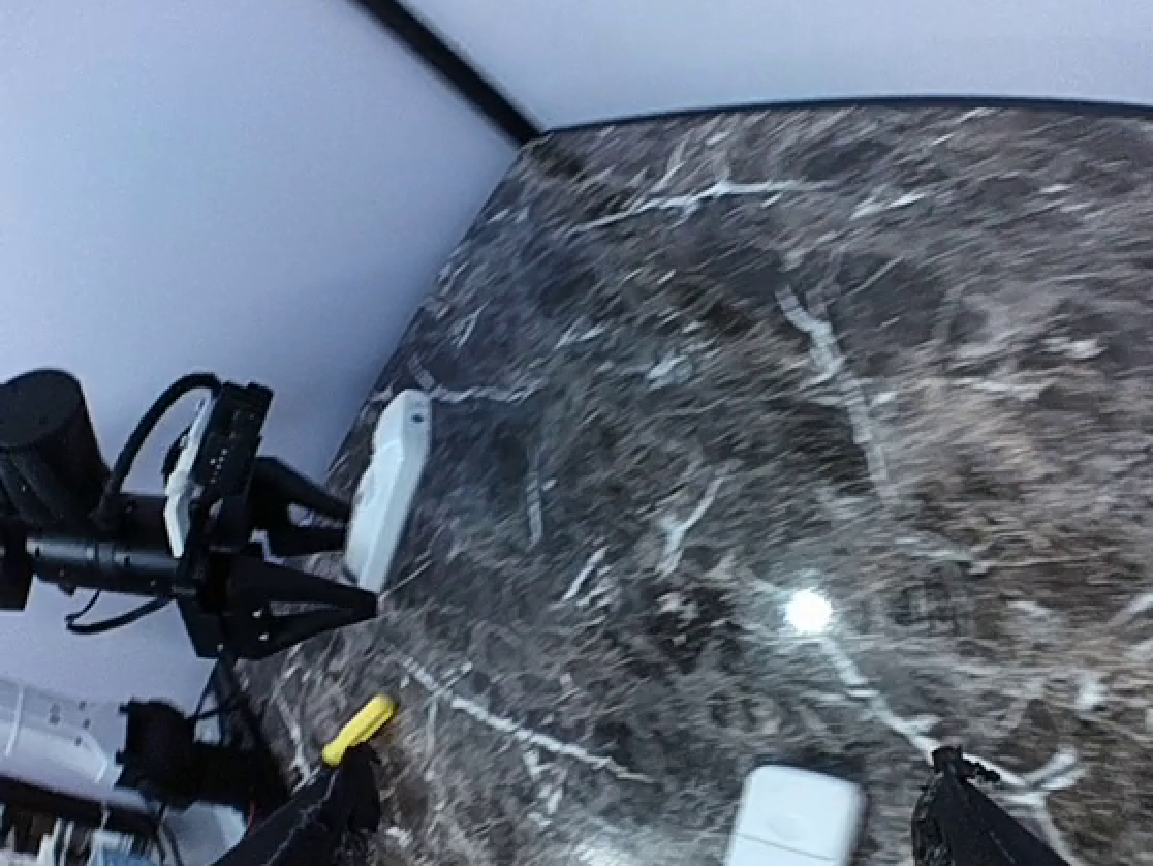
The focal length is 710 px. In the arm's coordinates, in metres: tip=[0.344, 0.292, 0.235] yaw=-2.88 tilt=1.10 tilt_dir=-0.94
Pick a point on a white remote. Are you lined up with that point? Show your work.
White remote: at (800, 817)
Going straight down, the gripper lands at: (956, 806)
Gap right in the picture ≈ -0.065 m
Gap up in the picture ≈ 0.003 m
Picture right, in the arm's axes = (cos(yaw), sin(yaw)) = (cos(-2.88), sin(-2.88)) = (-0.966, -0.259)
Picture up, in the arm's axes = (-sin(yaw), cos(yaw)) = (0.259, -0.966)
Move = gap right × picture right + gap up × picture up = -0.065 × (-0.966, -0.259) + 0.003 × (0.259, -0.966) = (0.064, 0.014) m
New position = tip + move = (0.344, 0.292) + (0.064, 0.014) = (0.408, 0.306) m
Length of the move = √(0.064² + 0.014²) = 0.066 m
Lined up (within 0.02 m)? 0.066 ≥ 0.02, so no
